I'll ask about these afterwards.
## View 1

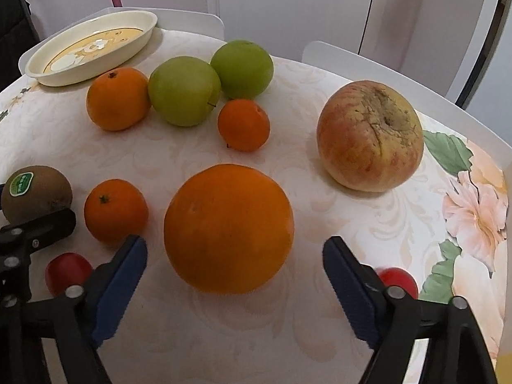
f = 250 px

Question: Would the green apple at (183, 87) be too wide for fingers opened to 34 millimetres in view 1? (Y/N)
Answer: Y

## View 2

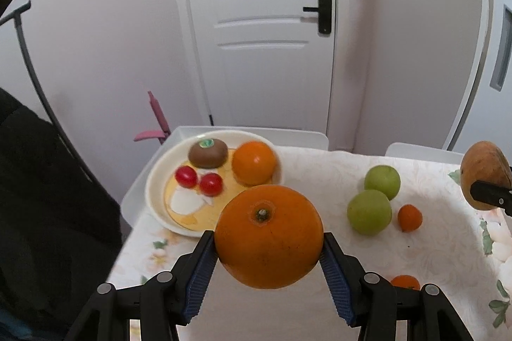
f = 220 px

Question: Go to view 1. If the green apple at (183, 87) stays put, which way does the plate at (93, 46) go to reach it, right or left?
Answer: Right

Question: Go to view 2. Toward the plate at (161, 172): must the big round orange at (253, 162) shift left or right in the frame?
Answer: Left

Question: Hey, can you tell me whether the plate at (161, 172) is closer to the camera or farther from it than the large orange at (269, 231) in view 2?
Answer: Farther

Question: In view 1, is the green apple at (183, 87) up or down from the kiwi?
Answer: Up

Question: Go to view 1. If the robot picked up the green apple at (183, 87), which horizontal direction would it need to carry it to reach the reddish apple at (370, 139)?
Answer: Right

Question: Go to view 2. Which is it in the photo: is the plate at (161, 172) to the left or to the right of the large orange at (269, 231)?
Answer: Left

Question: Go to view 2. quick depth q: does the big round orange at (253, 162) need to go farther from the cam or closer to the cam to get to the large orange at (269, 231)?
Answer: Closer

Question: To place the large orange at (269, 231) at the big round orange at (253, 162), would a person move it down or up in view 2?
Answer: Up

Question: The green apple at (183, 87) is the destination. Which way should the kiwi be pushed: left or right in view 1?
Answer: Right

